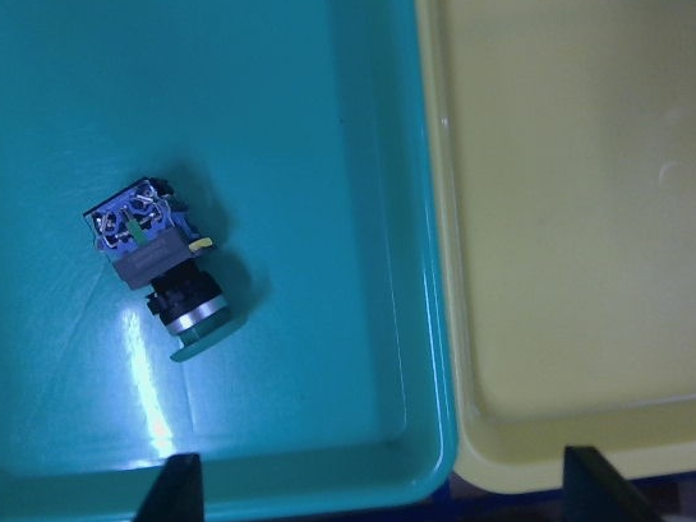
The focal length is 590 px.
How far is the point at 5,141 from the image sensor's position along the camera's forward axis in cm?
27.3

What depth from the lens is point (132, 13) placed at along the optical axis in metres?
0.27

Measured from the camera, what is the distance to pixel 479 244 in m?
0.29

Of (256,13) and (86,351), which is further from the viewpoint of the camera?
(86,351)

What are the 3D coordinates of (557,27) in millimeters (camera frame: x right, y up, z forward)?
(97, 108, 274)

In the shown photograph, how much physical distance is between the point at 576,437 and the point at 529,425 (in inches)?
0.88

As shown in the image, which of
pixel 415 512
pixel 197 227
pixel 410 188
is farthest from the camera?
pixel 415 512

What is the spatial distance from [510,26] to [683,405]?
20.6 cm

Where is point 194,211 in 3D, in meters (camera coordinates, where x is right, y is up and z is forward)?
(-0.073, 0.024, 0.280)

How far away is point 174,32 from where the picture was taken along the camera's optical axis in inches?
10.53

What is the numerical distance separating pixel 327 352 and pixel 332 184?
0.270 feet

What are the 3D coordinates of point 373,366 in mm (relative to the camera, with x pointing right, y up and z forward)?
(12, -52, 293)

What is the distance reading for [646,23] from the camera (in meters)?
0.28

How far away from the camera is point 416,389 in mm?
281

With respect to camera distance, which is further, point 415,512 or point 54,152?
point 415,512

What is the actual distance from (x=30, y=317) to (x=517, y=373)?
24.2 centimetres

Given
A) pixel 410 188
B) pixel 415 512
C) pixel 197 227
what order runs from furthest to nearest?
1. pixel 415 512
2. pixel 197 227
3. pixel 410 188

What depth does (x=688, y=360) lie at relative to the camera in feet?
0.99

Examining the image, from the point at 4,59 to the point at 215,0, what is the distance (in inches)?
3.97

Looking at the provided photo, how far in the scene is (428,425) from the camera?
0.28m

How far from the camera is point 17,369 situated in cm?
28.9

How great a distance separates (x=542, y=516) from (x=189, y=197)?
245mm
